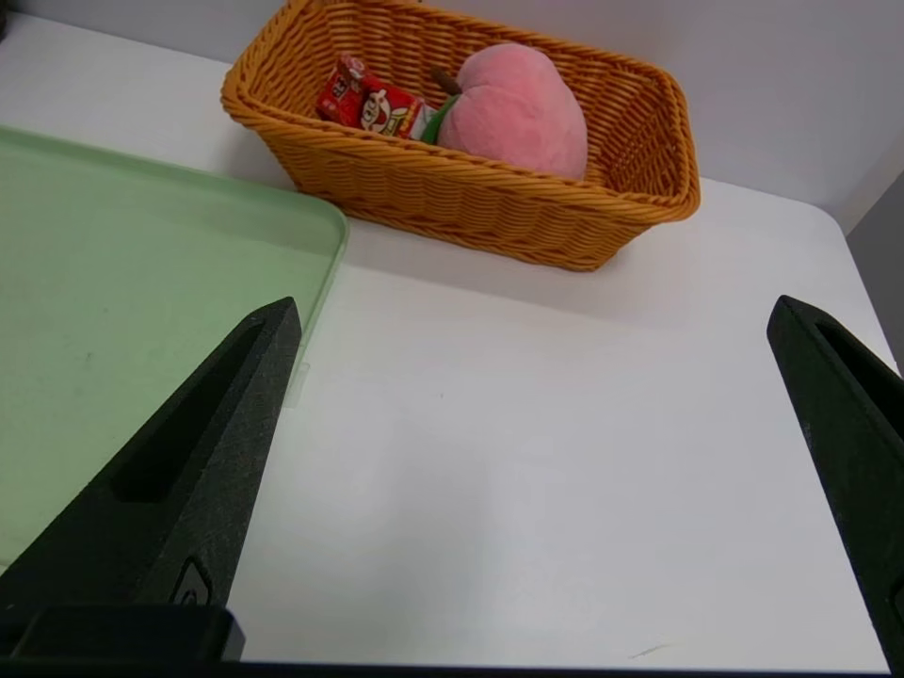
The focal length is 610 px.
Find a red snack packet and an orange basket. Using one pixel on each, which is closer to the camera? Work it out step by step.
Red snack packet: at (367, 104), depth ≈ 42.5 cm
Orange basket: at (434, 191), depth ≈ 37.8 cm
Depths: 37.8 < 42.5
Answer: orange basket
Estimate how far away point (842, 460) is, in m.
0.089
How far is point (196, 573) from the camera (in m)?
0.074
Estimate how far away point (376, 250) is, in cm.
41.1
